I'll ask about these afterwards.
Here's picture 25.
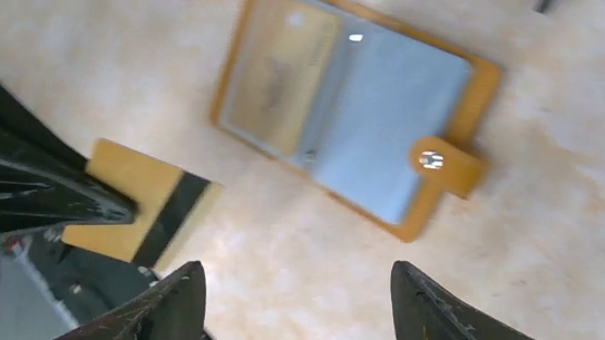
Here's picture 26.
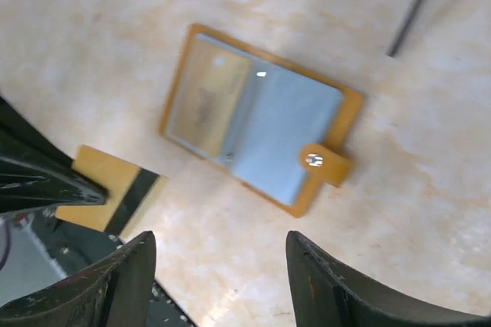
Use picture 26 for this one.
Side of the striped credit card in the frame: left.
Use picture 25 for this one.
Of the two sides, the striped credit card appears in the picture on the left.
